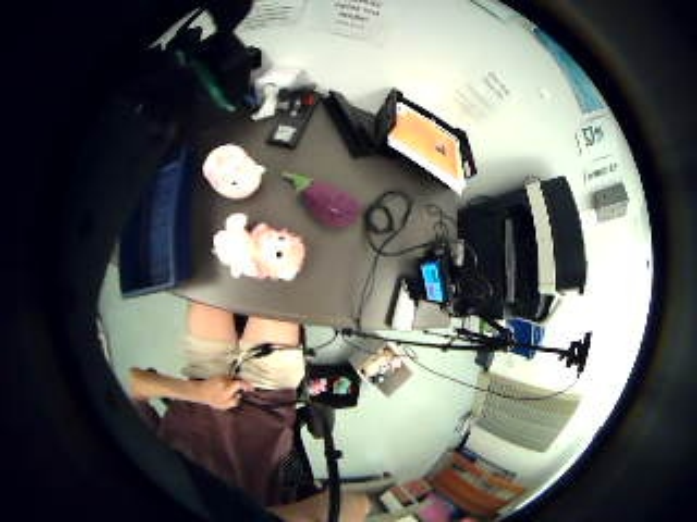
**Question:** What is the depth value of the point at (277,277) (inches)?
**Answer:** 12.1

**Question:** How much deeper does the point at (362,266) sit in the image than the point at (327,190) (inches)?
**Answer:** 2.2

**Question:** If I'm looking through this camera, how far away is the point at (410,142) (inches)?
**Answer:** 16.3

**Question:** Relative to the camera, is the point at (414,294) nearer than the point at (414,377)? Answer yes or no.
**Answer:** yes

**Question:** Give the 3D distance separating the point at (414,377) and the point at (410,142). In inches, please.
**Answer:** 71.2

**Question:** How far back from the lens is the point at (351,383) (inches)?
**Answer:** 38.9

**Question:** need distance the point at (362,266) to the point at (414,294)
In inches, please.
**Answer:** 7.2

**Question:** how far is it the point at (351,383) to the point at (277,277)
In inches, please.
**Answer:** 45.2

